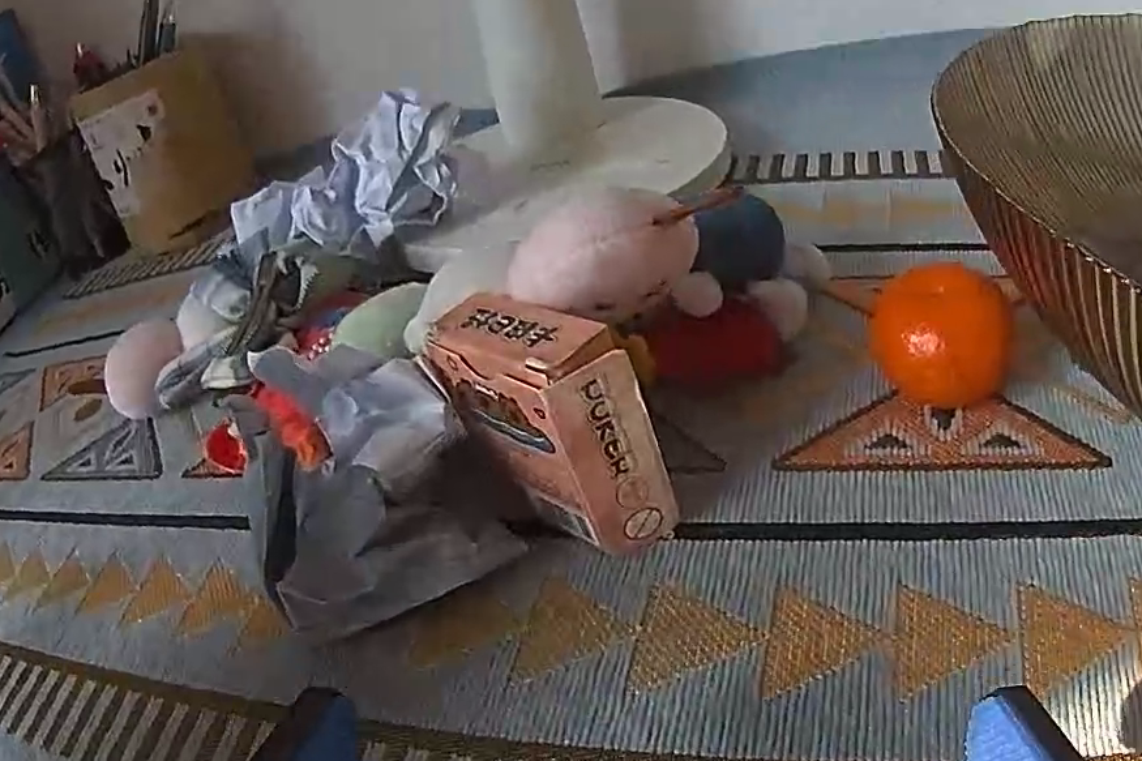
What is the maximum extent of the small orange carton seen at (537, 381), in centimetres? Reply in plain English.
Approximately 6.8 cm.
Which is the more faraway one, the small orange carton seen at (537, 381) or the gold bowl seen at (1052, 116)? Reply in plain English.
I think the gold bowl.
